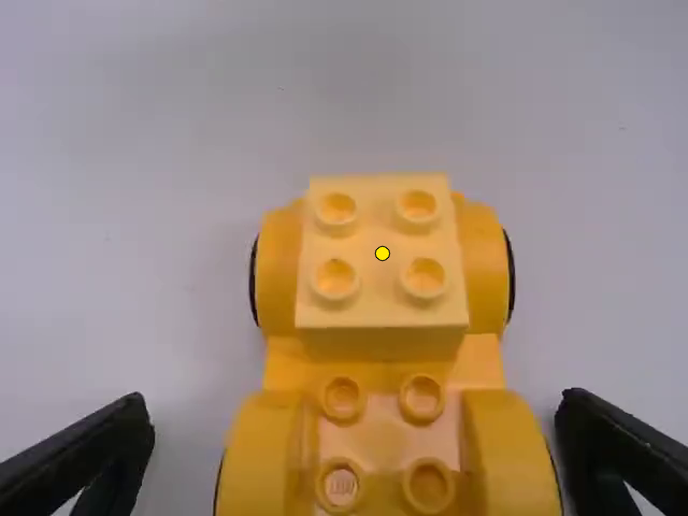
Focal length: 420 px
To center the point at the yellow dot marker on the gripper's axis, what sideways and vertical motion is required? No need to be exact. Translate 5 millimetres right and 36 millimetres up.
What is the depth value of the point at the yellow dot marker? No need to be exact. The point at the yellow dot marker sits about 86 millimetres away.
